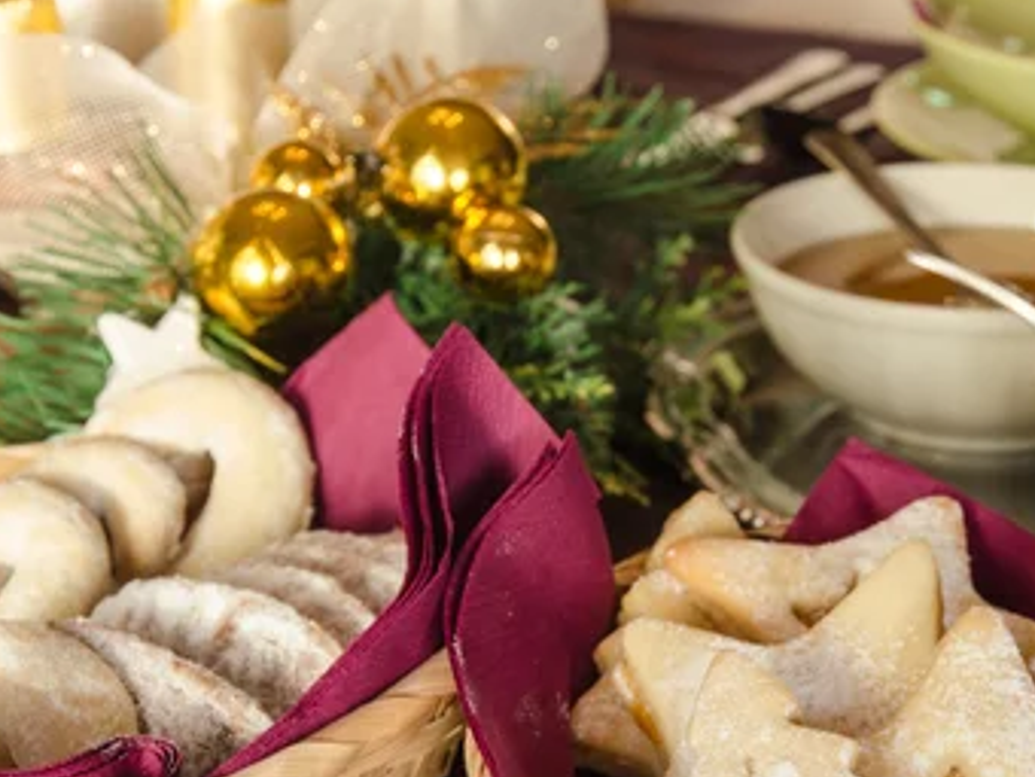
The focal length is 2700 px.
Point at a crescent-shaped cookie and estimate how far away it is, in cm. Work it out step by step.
Location: (226, 635)
Edge pixels: (114, 595), (327, 668)
Size in the image = √((327 - 114)² + (668 - 595)²) = 225 px
Real size ≈ 5.6 cm
Distance from the camera = focal length · real size / size in the image = 2700 · 5.6 / 225 = 67.2 cm
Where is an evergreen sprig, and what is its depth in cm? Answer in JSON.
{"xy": [540, 339], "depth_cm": 84.8}
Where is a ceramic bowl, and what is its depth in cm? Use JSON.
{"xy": [957, 342], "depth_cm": 80.0}
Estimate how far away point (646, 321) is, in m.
0.90
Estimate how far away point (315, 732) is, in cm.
63.2
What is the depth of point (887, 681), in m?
0.65
